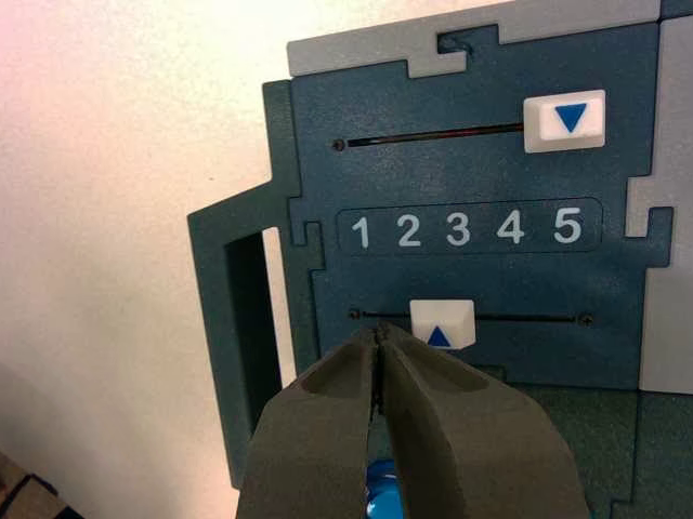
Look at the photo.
Q: I want to know how far point 37,464 is from point 190,55. In inches, please. Tell me briefly.
A: Around 13.8 in.
Q: Is point 37,464 nearer than 20 in to the camera or not? Write 1 for yes and 0 for no.
A: 1
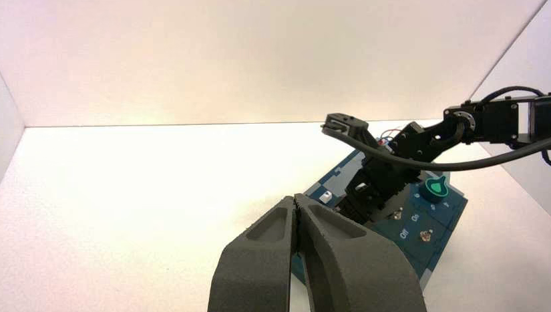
Q: I want to know how far point 432,261 is from point 194,252. In inches, please. Tell me briefly.
A: Around 14.4 in.
Q: Is point 348,101 nearer than 15 in to the camera or not? Write 1 for yes and 0 for no.
A: 0
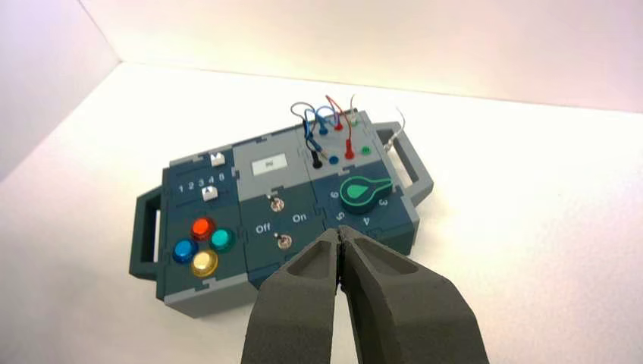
Q: I want to know how far point 281,283 is from point 450,343. In inches, please. Tell me briefly.
A: Around 1.6 in.
Q: Is point 544,254 nearer than 40 in to the camera or not? Write 1 for yes and 0 for no.
A: 1
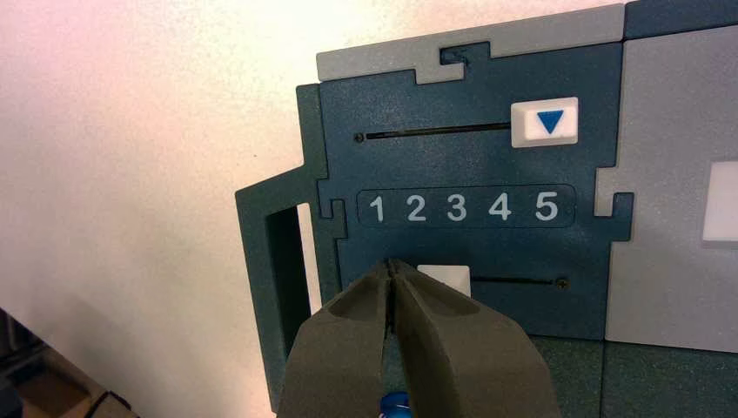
Q: I want to know how far point 178,222 is from point 46,228. In inches, please. Tell me briefly.
A: Around 6.5 in.
Q: Is point 46,228 nearer than 20 in to the camera or not? Write 1 for yes and 0 for no.
A: 1
